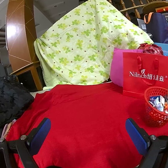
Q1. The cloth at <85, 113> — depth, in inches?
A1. 22

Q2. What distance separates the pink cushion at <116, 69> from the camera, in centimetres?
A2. 78

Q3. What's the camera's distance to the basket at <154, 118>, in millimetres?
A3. 293

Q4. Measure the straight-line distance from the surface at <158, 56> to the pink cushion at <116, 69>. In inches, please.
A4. 17

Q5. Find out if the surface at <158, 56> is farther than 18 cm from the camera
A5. yes

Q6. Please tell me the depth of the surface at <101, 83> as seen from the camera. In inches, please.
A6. 43

